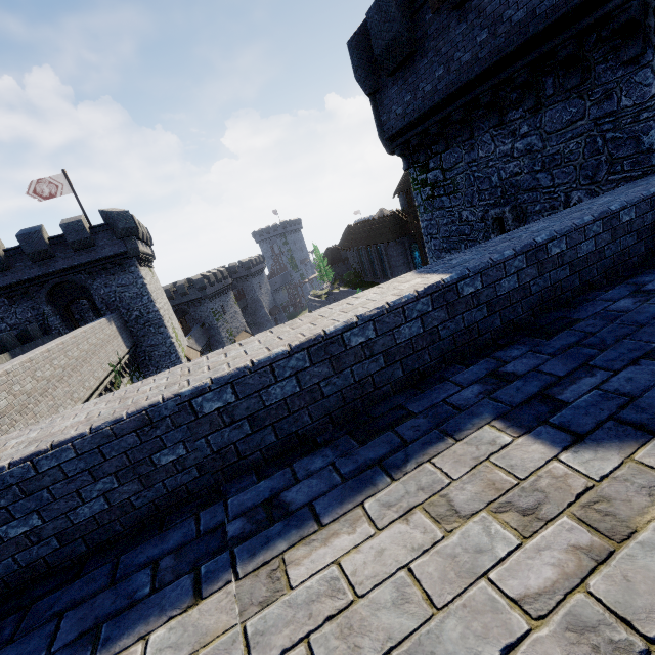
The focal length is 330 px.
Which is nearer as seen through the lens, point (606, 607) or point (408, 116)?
point (606, 607)

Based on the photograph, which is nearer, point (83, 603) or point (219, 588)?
point (219, 588)

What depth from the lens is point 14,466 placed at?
2.47 m

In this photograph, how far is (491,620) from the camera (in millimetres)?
1532

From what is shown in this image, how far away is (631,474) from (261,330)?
234 feet

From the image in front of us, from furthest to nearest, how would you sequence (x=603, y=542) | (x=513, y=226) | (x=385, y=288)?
1. (x=513, y=226)
2. (x=385, y=288)
3. (x=603, y=542)

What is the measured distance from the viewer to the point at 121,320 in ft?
78.4

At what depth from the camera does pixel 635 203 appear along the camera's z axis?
472 centimetres

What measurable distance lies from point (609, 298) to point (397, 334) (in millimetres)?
3030

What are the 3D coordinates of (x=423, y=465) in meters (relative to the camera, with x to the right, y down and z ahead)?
(0.75, 1.07, 2.56)

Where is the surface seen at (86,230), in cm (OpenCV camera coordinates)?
(-1639, -658, 2227)

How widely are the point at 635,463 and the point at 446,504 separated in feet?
3.92

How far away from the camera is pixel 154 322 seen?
2553 centimetres

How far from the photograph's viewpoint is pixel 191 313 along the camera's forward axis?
50.9 meters

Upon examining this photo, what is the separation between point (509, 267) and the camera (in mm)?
4000

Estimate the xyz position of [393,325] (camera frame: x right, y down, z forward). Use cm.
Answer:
(71, -2, 351)

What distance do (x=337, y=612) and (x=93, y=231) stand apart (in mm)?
27809

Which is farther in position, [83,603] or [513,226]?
[513,226]

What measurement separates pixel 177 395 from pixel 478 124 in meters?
10.7

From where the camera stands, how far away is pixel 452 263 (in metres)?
4.27

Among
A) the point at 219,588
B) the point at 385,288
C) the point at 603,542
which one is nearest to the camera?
the point at 603,542

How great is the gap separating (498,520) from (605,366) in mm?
1997

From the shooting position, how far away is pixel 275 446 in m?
3.22
